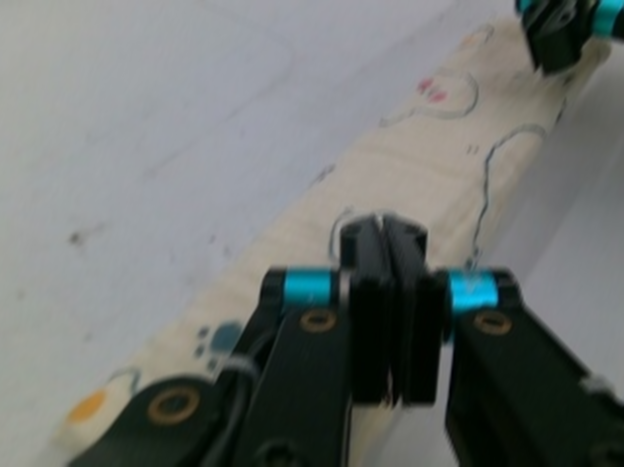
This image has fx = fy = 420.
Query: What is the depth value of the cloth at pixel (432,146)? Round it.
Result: Roughly 18 cm.
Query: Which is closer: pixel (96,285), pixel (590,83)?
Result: The closer one is pixel (96,285).
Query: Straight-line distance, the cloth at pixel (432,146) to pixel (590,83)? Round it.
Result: roughly 15 cm
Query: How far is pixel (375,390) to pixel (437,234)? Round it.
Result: It's about 8 cm.
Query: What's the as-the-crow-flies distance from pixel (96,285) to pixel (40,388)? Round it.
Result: I get 4 cm.
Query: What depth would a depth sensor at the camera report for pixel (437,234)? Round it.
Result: It's 15 cm away.
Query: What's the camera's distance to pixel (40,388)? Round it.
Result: I'd estimate 14 cm.
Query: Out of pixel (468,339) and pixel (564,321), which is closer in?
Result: Should be pixel (468,339).
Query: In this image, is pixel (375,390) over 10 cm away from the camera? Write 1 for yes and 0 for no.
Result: 0
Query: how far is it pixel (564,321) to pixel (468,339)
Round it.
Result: I'd say 12 cm.
